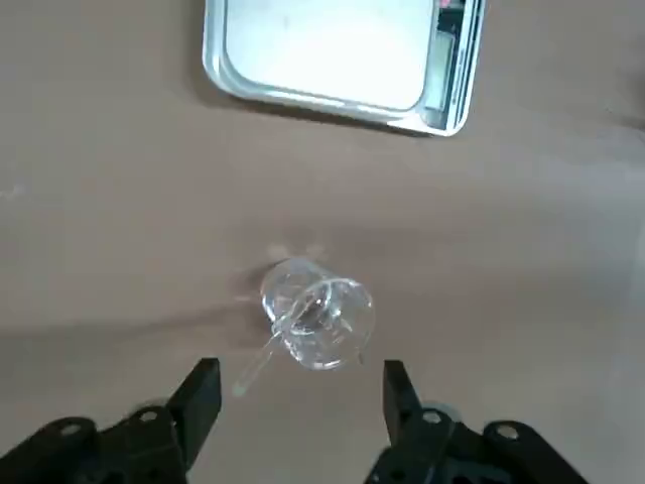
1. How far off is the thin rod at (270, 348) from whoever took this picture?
Roughly 300 millimeters.
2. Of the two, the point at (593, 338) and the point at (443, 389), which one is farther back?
I think the point at (593, 338).
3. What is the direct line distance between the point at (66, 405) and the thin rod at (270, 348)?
About 137 millimeters apart.
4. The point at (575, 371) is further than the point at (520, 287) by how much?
About 64 millimeters.
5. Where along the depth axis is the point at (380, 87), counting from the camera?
Close to 259 millimeters.
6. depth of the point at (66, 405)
Looks like 250 millimeters.
